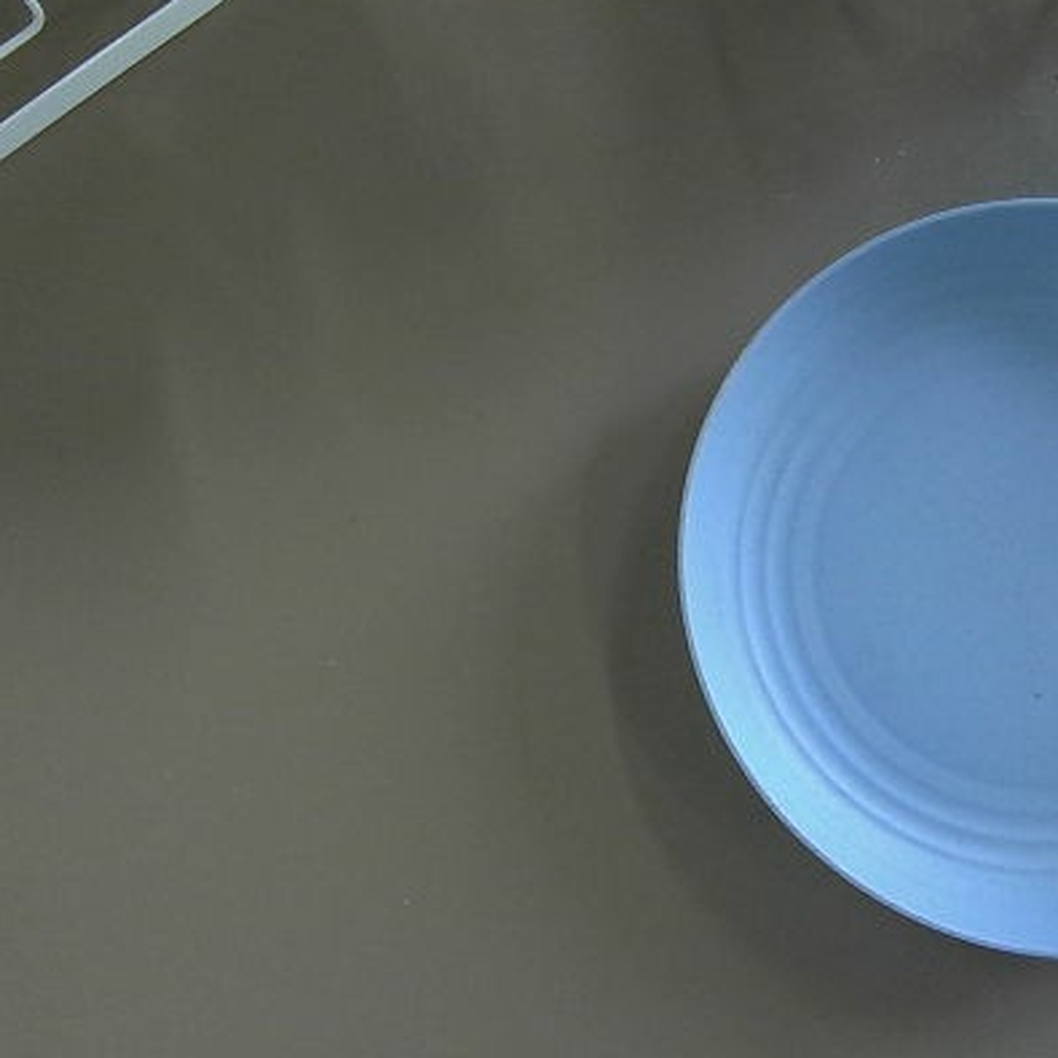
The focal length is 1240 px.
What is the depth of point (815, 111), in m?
0.416
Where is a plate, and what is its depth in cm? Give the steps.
Location: (1032, 585)
Edges: (1023, 199), (1023, 952)
Size in the image = 952 - 199 = 753 px
Physical size ≈ 22.4 cm
Depth = focal length * physical size / size in the image = 1240 * 22.4 / 753 = 36.9 cm
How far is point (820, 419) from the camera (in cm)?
39.3
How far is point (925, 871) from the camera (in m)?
0.367
